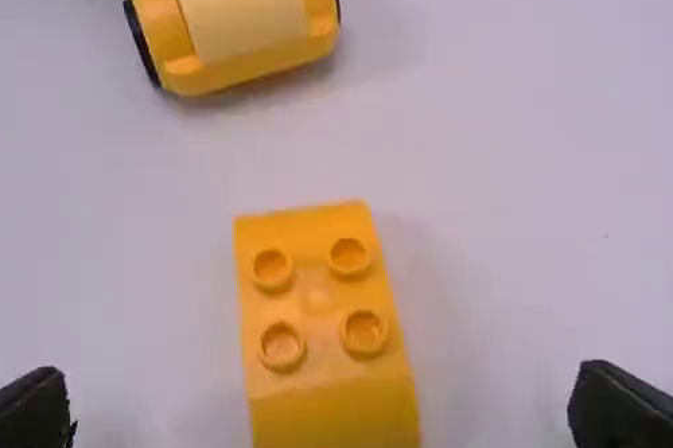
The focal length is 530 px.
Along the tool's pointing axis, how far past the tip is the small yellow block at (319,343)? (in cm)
About 1.0 centimetres.
